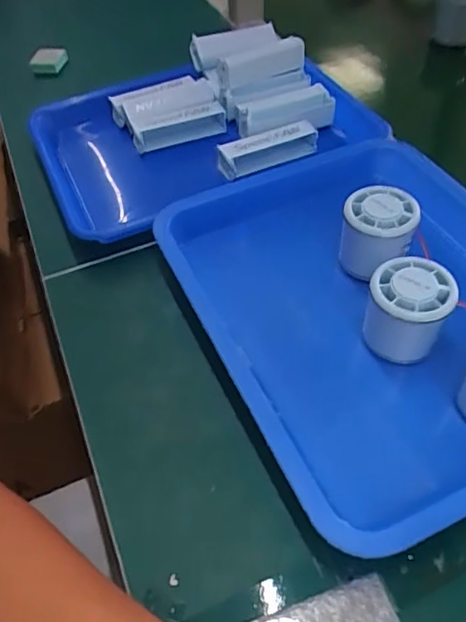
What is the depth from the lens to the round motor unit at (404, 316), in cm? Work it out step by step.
Opposite edges: (410, 256), (410, 363)
Physical size across the view ~ 7.8 cm
Size in pixels = 363 - 256 = 107 px
Focal length ~ 550 px
Distance = focal length * physical size / size in pixels = 550 * 7.8 / 107 = 40.1 cm
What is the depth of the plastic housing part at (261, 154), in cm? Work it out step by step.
Opposite edges: (217, 165), (317, 135)
Physical size across the view ~ 10.7 cm
Size in pixels = sqrt((317 - 217)**2 + (165 - 135)**2) = 104 px
Distance = focal length * physical size / size in pixels = 550 * 10.7 / 104 = 56.6 cm
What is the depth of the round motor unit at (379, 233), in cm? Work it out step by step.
Opposite edges: (368, 186), (368, 281)
Physical size across the view ~ 7.8 cm
Size in pixels = 281 - 186 = 95 px
Distance = focal length * physical size / size in pixels = 550 * 7.8 / 95 = 45.2 cm
